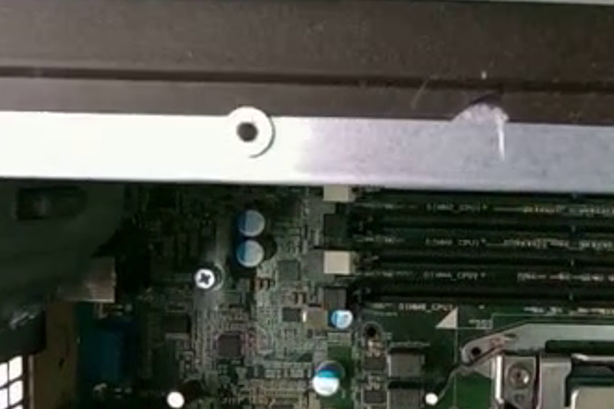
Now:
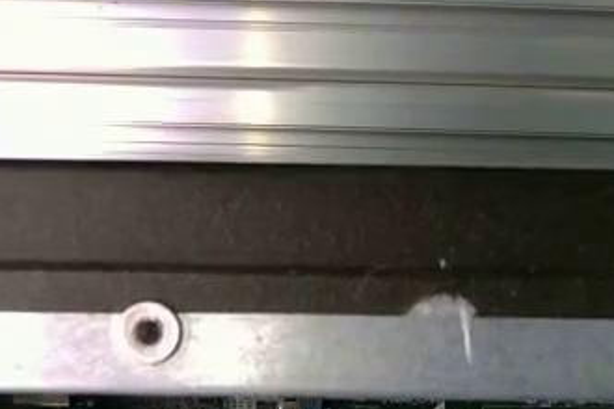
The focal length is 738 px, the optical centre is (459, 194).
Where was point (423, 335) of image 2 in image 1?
[465, 137]
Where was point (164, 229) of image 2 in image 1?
[261, 46]
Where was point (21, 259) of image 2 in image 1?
[145, 71]
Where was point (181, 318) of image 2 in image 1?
[273, 121]
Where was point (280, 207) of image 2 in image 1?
[353, 29]
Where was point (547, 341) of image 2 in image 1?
[565, 143]
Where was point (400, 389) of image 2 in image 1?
[447, 180]
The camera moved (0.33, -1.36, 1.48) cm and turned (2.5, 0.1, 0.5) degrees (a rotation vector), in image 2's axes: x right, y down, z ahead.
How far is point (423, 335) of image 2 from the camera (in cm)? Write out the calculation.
Same point in image 1: (465, 137)
Lens distortion: small
Corrected for the turn = (465, 137) rotated by (-2.5, -0.1, -0.5) degrees = (463, 169)
Parallax in y = 169 - 335 = -166 px
Pixels from centre = 169 - 194 = -25 px
Depth = (focal length * move down - pixels from centre * move ahead) / parallax = (738 * (-1.36) - (-25) * 1.48) / (-166) = (-1003.68 - (-37)) / (-166) = -966.68 / (-166) = 5.8 cm
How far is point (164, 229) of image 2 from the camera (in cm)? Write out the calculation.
Same point in image 1: (261, 46)
Lens distortion: small
Corrected for the turn = (261, 46) rotated by (-2.5, -0.1, -0.5) degrees = (260, 81)
Parallax in y = 81 - 229 = -148 px
Pixels from centre = 81 - 194 = -113 px
Depth = (focal length * move down - pixels from centre * move ahead) / parallax = (738 * (-1.36) - (-113) * 1.48) / (-148) = (-1003.68 - (-167.24)) / (-148) = -836.44 / (-148) = 5.7 cm
